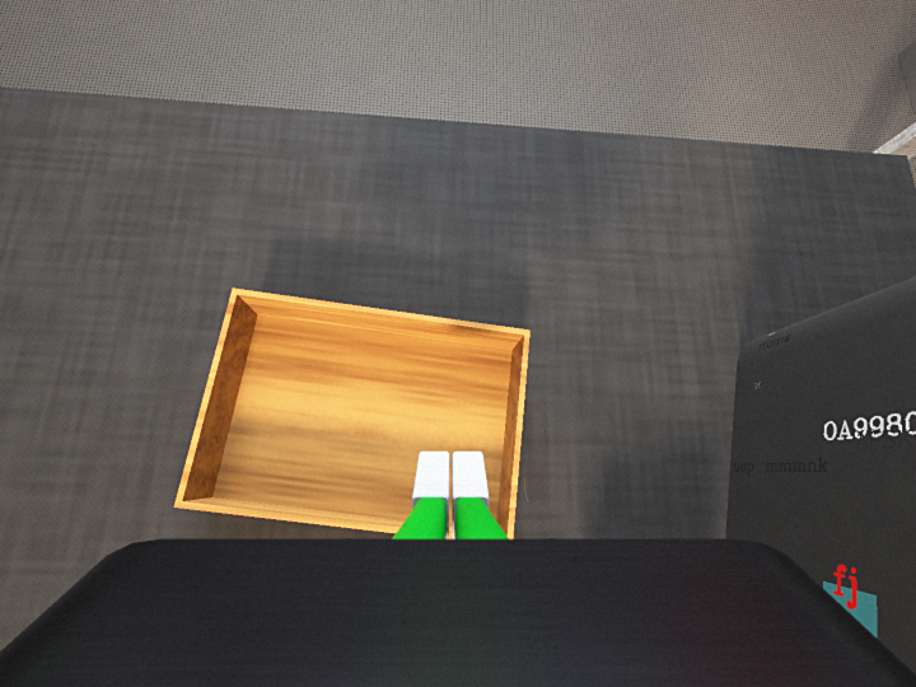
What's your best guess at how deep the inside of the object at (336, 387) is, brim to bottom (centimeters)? around 3 centimetres
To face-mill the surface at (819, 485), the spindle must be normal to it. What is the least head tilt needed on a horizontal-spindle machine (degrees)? around 0 degrees
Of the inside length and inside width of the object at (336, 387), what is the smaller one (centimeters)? around 8 centimetres
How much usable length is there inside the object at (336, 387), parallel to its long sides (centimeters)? around 12 centimetres
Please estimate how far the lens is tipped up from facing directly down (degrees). around 16 degrees
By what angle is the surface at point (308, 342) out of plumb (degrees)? around 90 degrees
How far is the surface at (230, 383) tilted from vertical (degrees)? around 0 degrees
